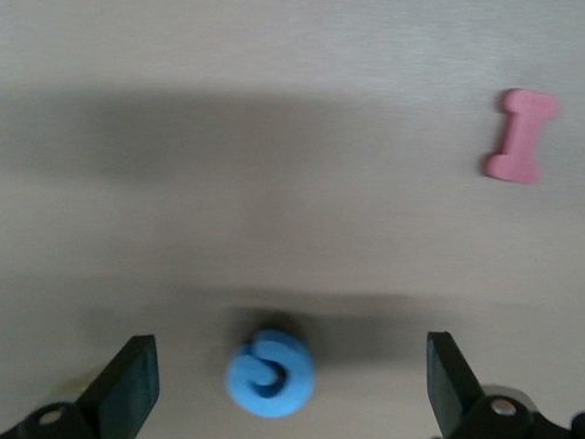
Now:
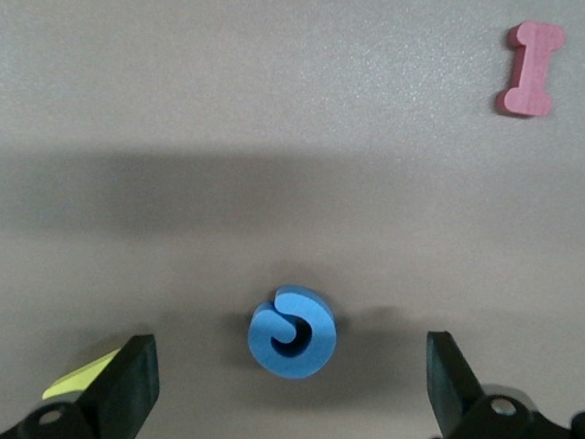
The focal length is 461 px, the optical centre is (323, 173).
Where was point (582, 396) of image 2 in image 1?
hidden
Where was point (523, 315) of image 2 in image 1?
[495, 367]
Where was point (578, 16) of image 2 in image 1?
[573, 84]
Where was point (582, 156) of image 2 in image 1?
[564, 221]
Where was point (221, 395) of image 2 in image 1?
[200, 426]
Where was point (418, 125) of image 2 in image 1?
[405, 184]
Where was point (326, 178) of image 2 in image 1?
[311, 231]
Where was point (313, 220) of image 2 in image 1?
[296, 270]
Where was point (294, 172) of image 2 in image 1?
[280, 224]
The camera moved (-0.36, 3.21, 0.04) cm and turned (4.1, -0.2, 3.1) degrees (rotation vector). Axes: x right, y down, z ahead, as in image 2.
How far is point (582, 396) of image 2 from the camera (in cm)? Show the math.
Same point in image 1: hidden, so can't triangulate
Depth by eye: about 17.9 cm
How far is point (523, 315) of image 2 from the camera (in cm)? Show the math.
Same point in image 1: (495, 367)
Lens distortion: small
Corrected for the turn = (495, 367) rotated by (-4.1, 0.2, -3.1) degrees = (514, 397)
Disparity in y = 397 - 315 = 82 px
Pixels from centre = 397 - 173 = 224 px
Depth = (focal length * move down - pixels from centre * move ahead) / disparity = (461 * 3.21 - 224 * 0.04) / 82 = (1479.81 - 8.96) / 82 = 1470.85 / 82 = 17.9 cm
